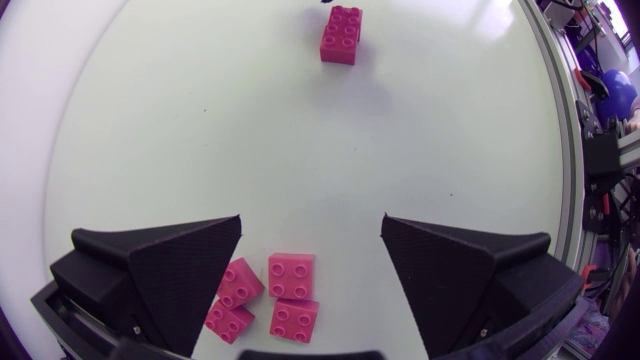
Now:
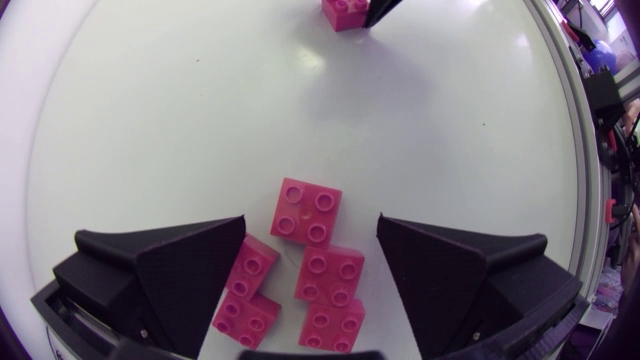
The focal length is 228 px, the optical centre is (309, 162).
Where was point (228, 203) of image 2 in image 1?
hidden
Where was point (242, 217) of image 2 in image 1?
on the gripper
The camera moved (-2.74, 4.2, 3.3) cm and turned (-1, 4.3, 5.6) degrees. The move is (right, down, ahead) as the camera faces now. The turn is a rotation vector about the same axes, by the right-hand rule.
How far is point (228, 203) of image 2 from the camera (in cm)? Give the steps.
In image 1: hidden, so can't triangulate
Estimated depth ≈ 13.6 cm
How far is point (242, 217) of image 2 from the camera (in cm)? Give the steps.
In image 1: it moves with the camera, so can't triangulate
Estimated depth ≈ 11.2 cm
